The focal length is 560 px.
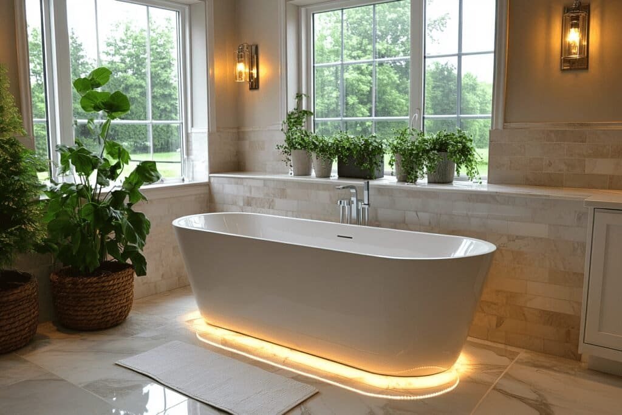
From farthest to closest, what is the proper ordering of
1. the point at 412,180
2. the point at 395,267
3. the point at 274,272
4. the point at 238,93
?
the point at 238,93, the point at 412,180, the point at 274,272, the point at 395,267

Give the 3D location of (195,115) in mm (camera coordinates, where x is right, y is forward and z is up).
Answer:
(-1012, 4926, 807)

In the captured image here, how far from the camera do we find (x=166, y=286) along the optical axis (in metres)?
4.56

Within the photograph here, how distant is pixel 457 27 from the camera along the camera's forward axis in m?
3.93

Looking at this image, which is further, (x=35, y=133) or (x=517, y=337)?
(x=35, y=133)

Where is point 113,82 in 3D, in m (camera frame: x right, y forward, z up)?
(-1.52, 4.35, 0.96)

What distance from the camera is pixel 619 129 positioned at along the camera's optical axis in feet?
10.6

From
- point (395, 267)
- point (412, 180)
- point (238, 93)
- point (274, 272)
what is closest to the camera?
point (395, 267)

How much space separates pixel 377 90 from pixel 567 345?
2290 millimetres

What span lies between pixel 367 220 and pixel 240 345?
1.14 m

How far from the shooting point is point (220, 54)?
4.93 meters

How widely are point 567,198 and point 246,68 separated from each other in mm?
2977

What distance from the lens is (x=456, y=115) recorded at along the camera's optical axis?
3.97 meters

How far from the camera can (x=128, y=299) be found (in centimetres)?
376

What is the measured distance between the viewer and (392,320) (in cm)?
278

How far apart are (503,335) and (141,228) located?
235 centimetres

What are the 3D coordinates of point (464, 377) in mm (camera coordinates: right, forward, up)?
(797, 2916, -877)

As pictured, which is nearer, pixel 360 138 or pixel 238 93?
pixel 360 138

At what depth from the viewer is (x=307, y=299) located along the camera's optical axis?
3.08 metres

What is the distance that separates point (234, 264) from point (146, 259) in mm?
1293

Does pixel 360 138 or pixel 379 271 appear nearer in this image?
pixel 379 271

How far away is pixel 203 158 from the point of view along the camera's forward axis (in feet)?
16.1

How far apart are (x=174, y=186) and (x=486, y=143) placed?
94.8 inches
